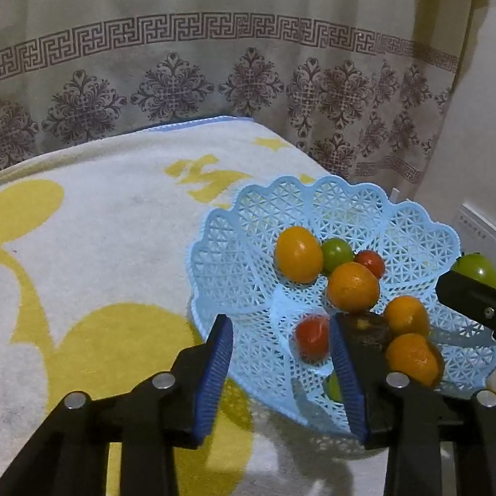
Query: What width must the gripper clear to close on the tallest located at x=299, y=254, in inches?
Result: 1.4 inches.
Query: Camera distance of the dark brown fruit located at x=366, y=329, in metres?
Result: 0.184 metres.
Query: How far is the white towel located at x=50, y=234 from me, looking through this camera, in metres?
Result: 0.246 metres.
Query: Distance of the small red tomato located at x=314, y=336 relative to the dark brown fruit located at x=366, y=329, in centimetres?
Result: 3.4 centimetres.
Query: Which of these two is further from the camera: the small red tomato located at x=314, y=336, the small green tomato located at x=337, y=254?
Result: The small green tomato.
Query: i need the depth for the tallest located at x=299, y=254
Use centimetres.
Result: 22.3 centimetres.
